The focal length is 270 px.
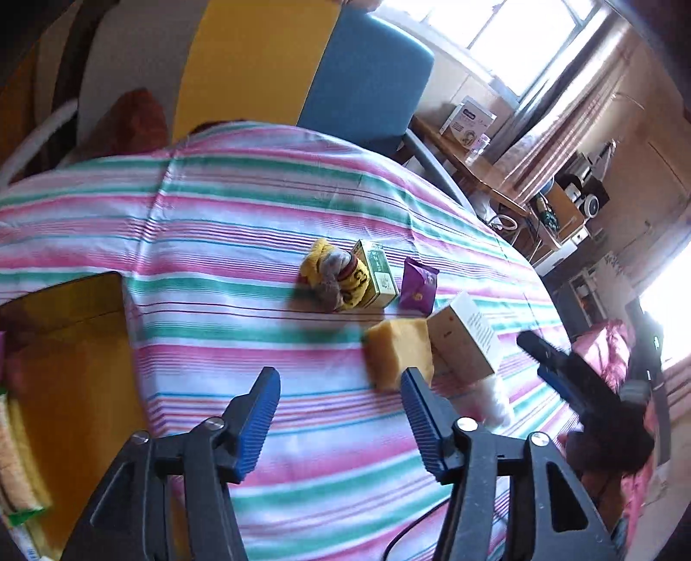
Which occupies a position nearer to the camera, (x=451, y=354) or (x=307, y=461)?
(x=307, y=461)

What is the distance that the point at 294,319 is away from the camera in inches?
9.55

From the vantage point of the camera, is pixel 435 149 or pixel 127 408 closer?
pixel 127 408

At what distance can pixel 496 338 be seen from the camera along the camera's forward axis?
280 millimetres

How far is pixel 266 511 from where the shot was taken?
0.468ft

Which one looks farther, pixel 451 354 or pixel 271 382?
pixel 451 354

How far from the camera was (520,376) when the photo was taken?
13.76 inches

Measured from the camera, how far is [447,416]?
0.251 feet

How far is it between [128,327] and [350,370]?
0.20 metres

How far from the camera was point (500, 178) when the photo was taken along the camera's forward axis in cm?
110.4

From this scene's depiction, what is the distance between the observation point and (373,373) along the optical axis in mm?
248

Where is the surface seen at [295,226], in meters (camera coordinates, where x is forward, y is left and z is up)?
(0.303, 0.052, 0.088)

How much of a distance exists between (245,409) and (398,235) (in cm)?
34.6

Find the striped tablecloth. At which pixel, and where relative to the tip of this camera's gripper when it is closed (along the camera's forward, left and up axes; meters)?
(268, 207), offset (0.168, 0.086, 0.148)

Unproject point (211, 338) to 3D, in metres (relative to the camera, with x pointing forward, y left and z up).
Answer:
(0.198, 0.105, -0.030)

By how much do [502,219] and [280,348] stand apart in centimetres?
117.7

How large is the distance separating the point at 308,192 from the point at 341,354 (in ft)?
0.69

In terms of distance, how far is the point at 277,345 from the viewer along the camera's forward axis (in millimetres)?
223
